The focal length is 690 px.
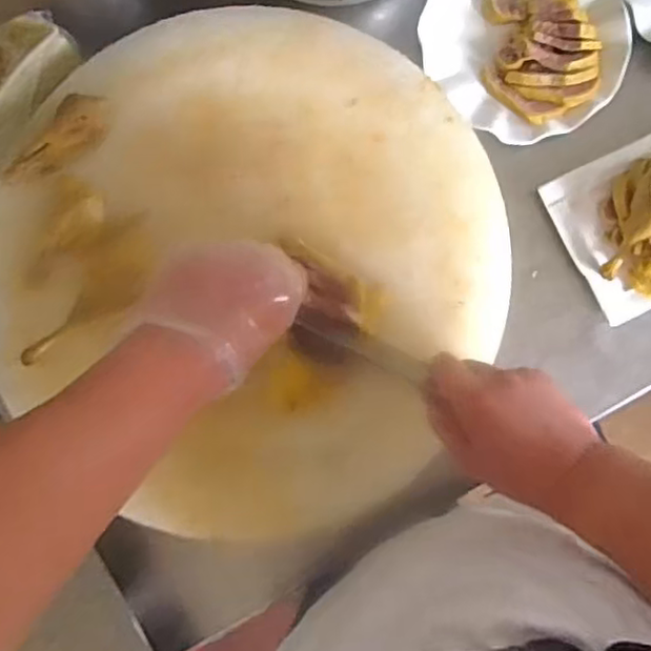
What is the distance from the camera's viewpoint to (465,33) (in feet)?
2.161

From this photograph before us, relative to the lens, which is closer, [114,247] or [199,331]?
[199,331]

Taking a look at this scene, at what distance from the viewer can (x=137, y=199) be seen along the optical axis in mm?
609

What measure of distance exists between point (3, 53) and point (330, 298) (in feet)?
1.240

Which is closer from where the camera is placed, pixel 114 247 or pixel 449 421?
pixel 449 421

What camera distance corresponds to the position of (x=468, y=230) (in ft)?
1.988

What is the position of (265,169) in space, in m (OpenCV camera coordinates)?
(-0.053, -0.141, 0.605)

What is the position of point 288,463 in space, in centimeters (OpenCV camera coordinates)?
(-2.8, 10.8, 61.2)

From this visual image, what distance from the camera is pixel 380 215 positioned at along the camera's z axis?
0.612m

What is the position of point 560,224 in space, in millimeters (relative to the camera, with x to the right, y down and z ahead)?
(231, -102, 659)

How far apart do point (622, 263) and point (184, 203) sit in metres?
0.411

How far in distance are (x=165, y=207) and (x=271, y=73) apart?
6.08 inches

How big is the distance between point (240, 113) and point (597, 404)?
0.439 metres

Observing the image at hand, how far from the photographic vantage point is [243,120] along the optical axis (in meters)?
0.602

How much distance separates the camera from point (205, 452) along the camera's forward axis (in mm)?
600

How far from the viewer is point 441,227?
0.607m

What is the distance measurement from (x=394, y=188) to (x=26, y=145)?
0.325 metres

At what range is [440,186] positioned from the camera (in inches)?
23.98

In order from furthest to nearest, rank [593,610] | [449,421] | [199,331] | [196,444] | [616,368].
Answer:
[616,368]
[196,444]
[449,421]
[199,331]
[593,610]

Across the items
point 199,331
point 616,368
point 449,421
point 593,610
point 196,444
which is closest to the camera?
point 593,610

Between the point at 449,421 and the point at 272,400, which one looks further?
the point at 272,400

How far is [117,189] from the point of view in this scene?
23.96 inches

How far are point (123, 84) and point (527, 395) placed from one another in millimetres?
426
